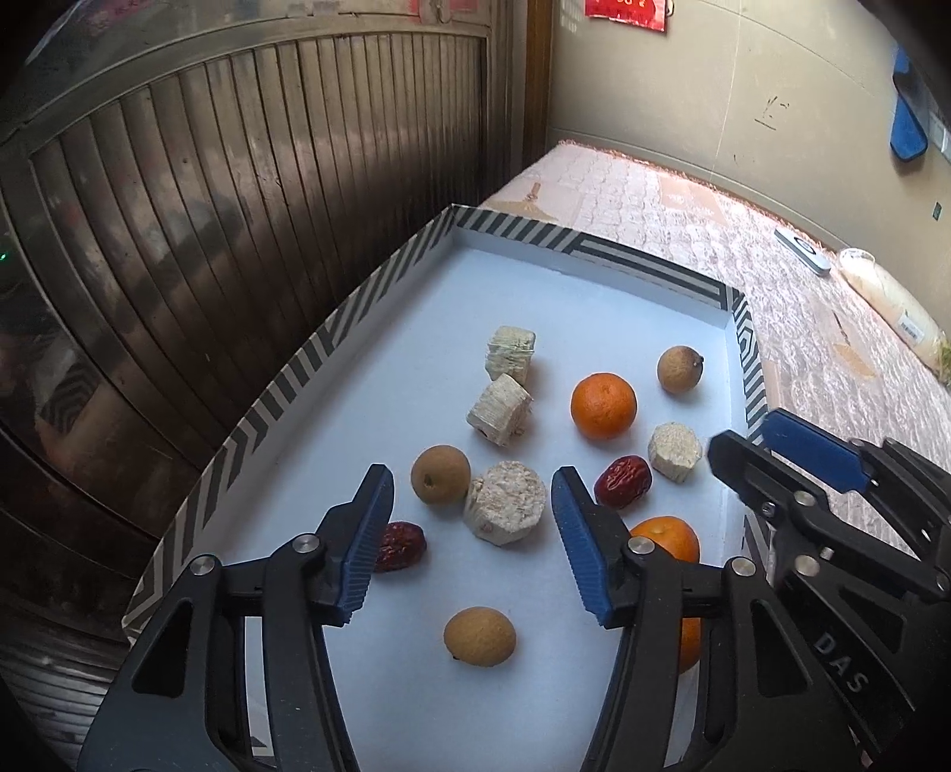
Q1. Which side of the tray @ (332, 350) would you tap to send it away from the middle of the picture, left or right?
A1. right

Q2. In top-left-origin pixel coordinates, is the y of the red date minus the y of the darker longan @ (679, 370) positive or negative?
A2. positive

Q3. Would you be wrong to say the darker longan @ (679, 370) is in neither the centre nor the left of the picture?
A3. no

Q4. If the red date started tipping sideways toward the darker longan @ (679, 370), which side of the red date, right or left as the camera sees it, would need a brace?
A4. right

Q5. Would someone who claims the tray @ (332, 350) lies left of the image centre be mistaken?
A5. no

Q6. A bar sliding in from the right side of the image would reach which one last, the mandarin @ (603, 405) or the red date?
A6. the red date

